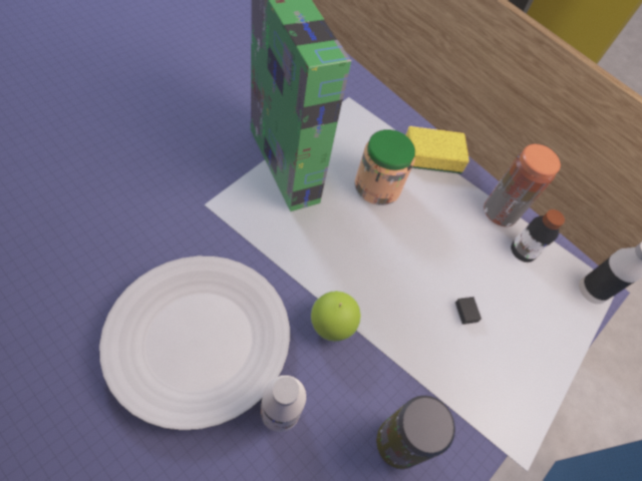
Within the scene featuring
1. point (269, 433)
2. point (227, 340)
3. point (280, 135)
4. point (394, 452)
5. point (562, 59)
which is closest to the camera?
point (394, 452)

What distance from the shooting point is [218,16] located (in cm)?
104.1

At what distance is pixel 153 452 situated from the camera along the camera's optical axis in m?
0.598

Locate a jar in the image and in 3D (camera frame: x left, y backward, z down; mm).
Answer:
(384, 166), at (-100, -748, -115)

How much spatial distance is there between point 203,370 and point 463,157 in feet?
1.875

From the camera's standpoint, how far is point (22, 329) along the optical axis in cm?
65.6

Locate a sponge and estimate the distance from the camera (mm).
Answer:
(438,149), 870 mm

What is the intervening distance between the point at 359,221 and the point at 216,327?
0.949 feet

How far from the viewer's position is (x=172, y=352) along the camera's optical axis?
65.8 cm

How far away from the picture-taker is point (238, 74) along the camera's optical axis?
37.71 inches

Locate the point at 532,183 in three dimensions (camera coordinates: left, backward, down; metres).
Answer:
(-0.332, -0.736, -0.089)

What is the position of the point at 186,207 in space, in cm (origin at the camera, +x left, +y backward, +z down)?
(21.3, -78.3, -5.2)

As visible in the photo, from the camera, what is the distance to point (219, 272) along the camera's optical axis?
714mm

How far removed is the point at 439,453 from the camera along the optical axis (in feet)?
1.704

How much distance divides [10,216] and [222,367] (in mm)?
388

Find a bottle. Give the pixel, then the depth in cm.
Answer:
(537,235), 75.1 cm

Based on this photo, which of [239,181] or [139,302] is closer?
[139,302]

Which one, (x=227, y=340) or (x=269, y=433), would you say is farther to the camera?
(x=227, y=340)

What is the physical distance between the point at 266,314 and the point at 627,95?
2.601 ft

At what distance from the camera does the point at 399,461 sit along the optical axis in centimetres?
57.7

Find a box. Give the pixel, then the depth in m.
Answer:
(295, 95), 0.621 m
